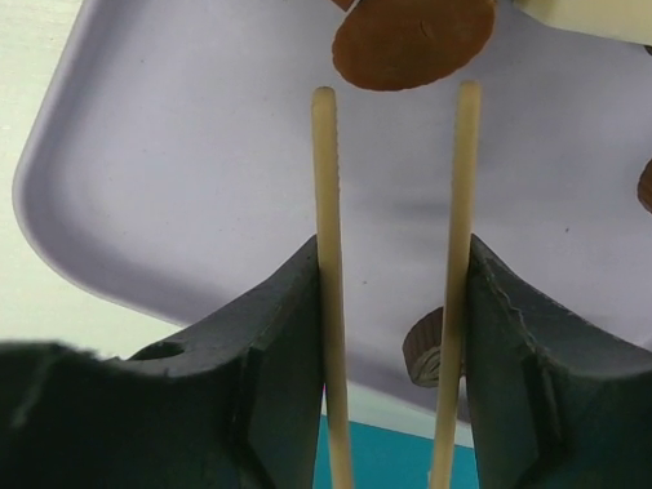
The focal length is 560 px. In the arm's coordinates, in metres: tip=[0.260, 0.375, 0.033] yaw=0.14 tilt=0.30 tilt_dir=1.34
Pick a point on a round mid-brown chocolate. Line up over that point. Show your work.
Round mid-brown chocolate: at (416, 30)
Spot straight below the gripper: (386, 198)
Offset right in the image ≈ 0.005 m
Offset up in the image ≈ 0.058 m
Image right, in the arm's axes = (cos(yaw), sin(yaw)) = (cos(0.14), sin(0.14)) = (0.990, 0.140)
Image up, in the arm's axes = (-sin(yaw), cos(yaw)) = (-0.140, 0.990)
Move = offset right · image right + offset up · image up = 0.005 · (0.990, 0.140) + 0.058 · (-0.140, 0.990) = (-0.003, 0.058) m
New position = tip + move = (0.260, 0.375) + (-0.003, 0.058) = (0.257, 0.433) m
Length of the move = √((-0.003)² + 0.058²) = 0.058 m
Already lined up (within 0.02 m)? 0.058 ≥ 0.02, so no
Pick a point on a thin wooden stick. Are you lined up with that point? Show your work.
Thin wooden stick: at (340, 434)
Spot straight below the gripper: (386, 198)
Offset right in the image ≈ -0.017 m
Offset up in the image ≈ -0.026 m
Image right, in the arm's axes = (cos(yaw), sin(yaw)) = (cos(0.14), sin(0.14)) = (0.990, 0.140)
Image up, in the arm's axes = (-sin(yaw), cos(yaw)) = (-0.140, 0.990)
Move = offset right · image right + offset up · image up = -0.017 · (0.990, 0.140) + (-0.026) · (-0.140, 0.990) = (-0.013, -0.028) m
New position = tip + move = (0.260, 0.375) + (-0.013, -0.028) = (0.247, 0.347) m
Length of the move = √((-0.013)² + (-0.028)²) = 0.031 m
Lined up (within 0.02 m)? 0.031 ≥ 0.02, so no
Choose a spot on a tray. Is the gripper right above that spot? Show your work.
Tray: at (164, 208)
Spot straight below the gripper: (386, 198)
Offset right in the image ≈ -0.065 m
Offset up in the image ≈ -0.001 m
Image right, in the arm's axes = (cos(yaw), sin(yaw)) = (cos(0.14), sin(0.14)) = (0.990, 0.140)
Image up, in the arm's axes = (-sin(yaw), cos(yaw)) = (-0.140, 0.990)
Move = offset right · image right + offset up · image up = -0.065 · (0.990, 0.140) + (-0.001) · (-0.140, 0.990) = (-0.064, -0.010) m
New position = tip + move = (0.260, 0.375) + (-0.064, -0.010) = (0.196, 0.365) m
Length of the move = √((-0.064)² + (-0.010)²) = 0.065 m
Lined up (within 0.02 m)? 0.065 ≥ 0.02, so no
